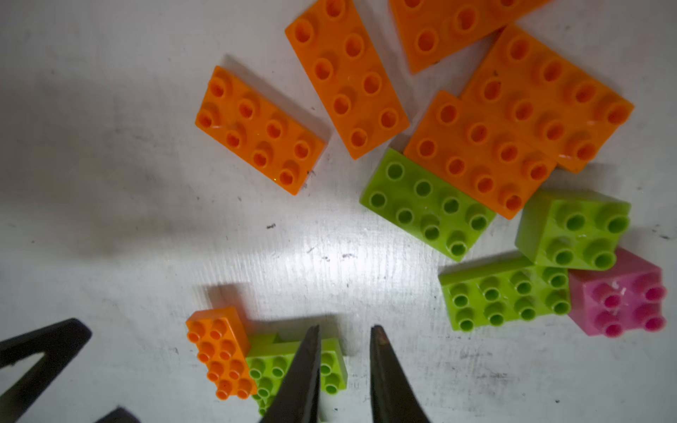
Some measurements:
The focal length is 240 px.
By how much, and which way, is the loose bricks located at (479,154) off to the side of the gripper? Measure in mm. No need to be exact. -> right: 65 millimeters
Looking at the image, how far left or right of the fingertips is the pink brick located at (618,292)? Measure in mm. No need to be exact. -> right: 132 millimeters
Before grasping the small green brick located at (573,231), does the gripper need to go left? -> no
